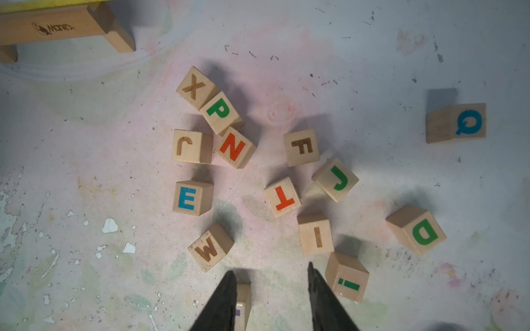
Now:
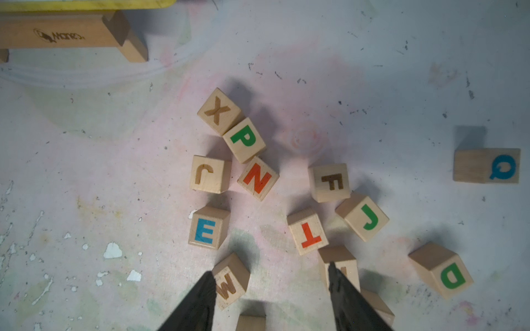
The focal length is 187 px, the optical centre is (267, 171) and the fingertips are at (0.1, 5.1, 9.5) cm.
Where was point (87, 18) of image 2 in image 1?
[74, 9]
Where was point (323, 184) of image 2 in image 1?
[293, 149]
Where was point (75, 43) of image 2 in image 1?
[68, 34]
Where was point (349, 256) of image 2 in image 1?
[322, 218]
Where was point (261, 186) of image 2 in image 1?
[236, 154]
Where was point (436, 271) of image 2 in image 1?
[407, 228]
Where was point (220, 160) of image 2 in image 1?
[198, 132]
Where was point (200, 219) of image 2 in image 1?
[182, 187]
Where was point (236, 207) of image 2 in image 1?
[219, 179]
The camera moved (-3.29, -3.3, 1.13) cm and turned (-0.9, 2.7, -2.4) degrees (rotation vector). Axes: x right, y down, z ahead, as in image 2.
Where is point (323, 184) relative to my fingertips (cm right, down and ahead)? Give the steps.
In image 1: (293, 149)
Lens distortion: small
Without the rotation = (293, 149) rotated by (0.9, -2.7, 2.4) degrees = (285, 147)
Parallax in x = 285 - 323 = -38 px
Pixels from centre = 285 - 267 = 18 px
Depth = (focal length * move right - pixels from centre * move ahead) / parallax = (187 * (-3.29) - 18 * 1.13) / (-38) = (-615.23 - 20.34) / (-38) = -635.57 / (-38) = 16.7 cm
Right of the camera = (x - centre x) * depth / focal length = (323 - 267) * 16.7 / 187 = 5.0 cm
Down from the camera = (y - centre y) * depth / focal length = (184 - 171) * 16.7 / 187 = 1.2 cm
From the fingertips = (right, down, depth) - fingertips = (5.0, 1.2, 16.7) - (0.1, 5.1, 9.5) = (4.9, -3.9, 7.2) cm
Is that point where the fingertips would close? no
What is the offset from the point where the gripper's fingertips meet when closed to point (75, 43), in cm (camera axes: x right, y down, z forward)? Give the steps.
In image 1: (68, 34)
Lens distortion: small
Without the rotation = (68, 34) rotated by (0.9, -2.7, 2.4) degrees = (52, 13)
Parallax in y = 13 - 43 = -30 px
Pixels from centre = 13 - 171 = -158 px
Depth = (focal length * move down - pixels from centre * move ahead) / parallax = (187 * (-3.3) - (-158) * 1.13) / (-30) = (-617.1 - (-178.54)) / (-30) = -438.56 / (-30) = 14.6 cm
Right of the camera: about -15.1 cm
Down from the camera: about -9.3 cm
From the fingertips = (right, down, depth) - fingertips = (-15.1, -9.3, 14.6) - (0.1, 5.1, 9.5) = (-15.2, -14.4, 5.1) cm
Is that point where the fingertips would close? no
